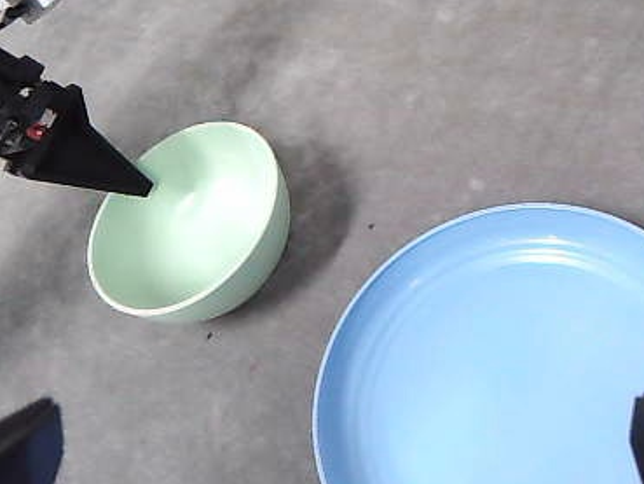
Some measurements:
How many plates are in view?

There is one plate.

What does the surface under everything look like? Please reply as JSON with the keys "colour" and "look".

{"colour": "grey", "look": "mottled"}

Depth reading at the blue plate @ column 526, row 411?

372 mm.

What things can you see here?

A bowl, a plate and black robot gripper parts

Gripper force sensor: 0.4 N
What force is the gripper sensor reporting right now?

0.4 N

